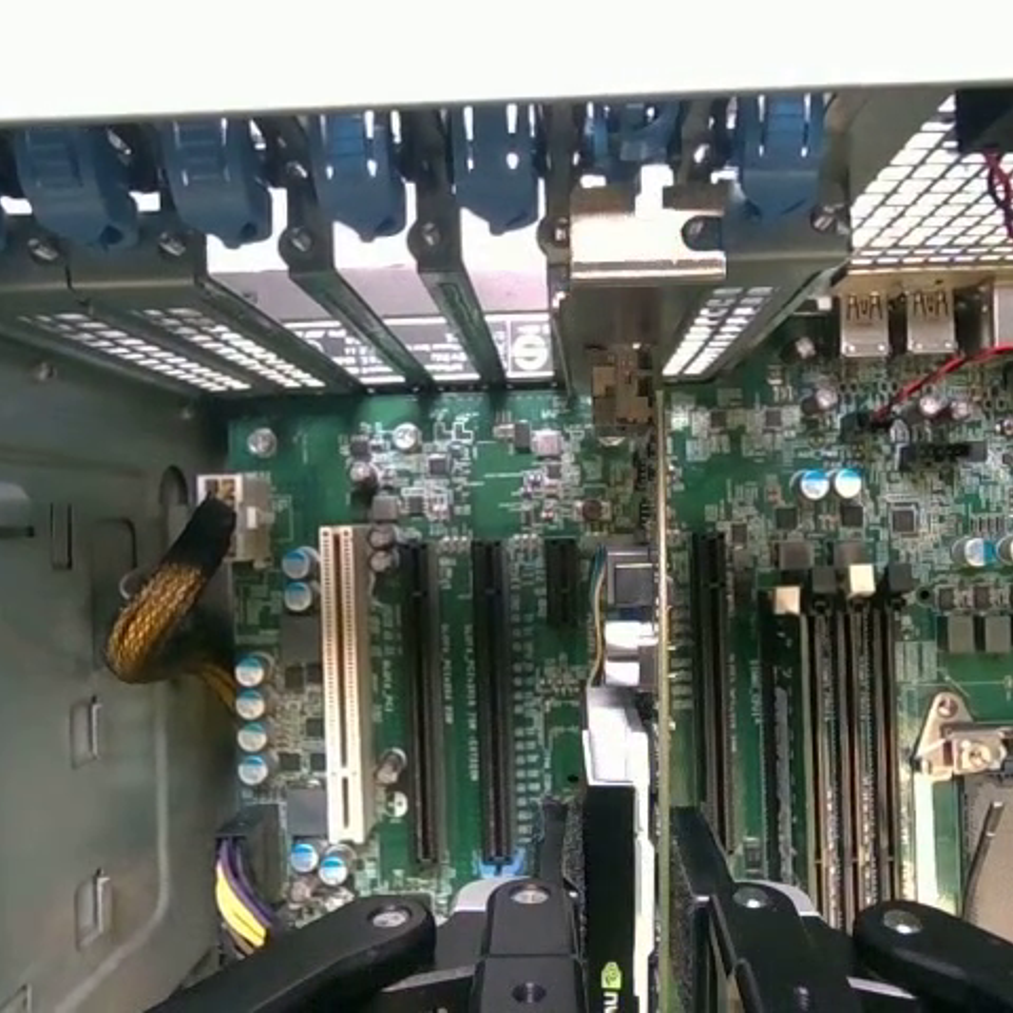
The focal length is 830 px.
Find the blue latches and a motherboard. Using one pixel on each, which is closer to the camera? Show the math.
Blue latches: at (349, 180), depth ≈ 11.6 cm
Motherboard: at (515, 473), depth ≈ 23.8 cm
Depths: 11.6 < 23.8
Closer to the camera: blue latches
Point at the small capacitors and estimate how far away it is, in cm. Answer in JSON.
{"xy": [258, 710], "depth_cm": 23.0}
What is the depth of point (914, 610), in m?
0.236
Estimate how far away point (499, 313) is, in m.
0.164
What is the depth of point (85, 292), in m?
0.132
